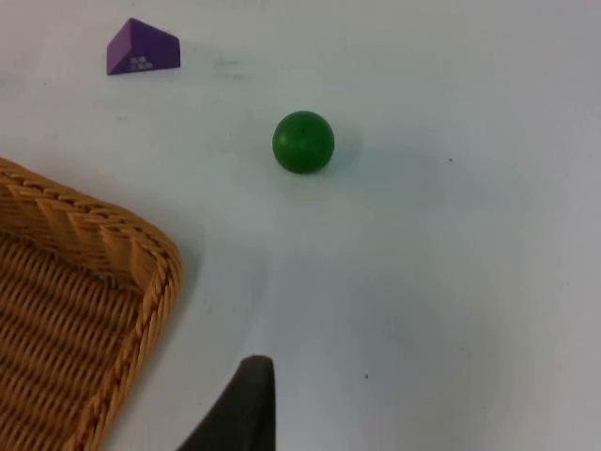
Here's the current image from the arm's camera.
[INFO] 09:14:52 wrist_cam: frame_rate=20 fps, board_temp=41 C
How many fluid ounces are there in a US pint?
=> There are 16 US fluid ounces in a US pint.
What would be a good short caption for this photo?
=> A wicker basket beside a green ball-like object and a purple block.
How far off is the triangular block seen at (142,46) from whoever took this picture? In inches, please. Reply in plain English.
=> Looks like 17.4in.
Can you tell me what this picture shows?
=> A green round object and a purple triangular block sit on a pale surface beside a brown woven basket, with a dark shape poking in at the bottom edge.
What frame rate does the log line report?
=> The log line reports a frame rate of 20 fps.
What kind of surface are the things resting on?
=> A pale, whitish-grey surface with small dark specks
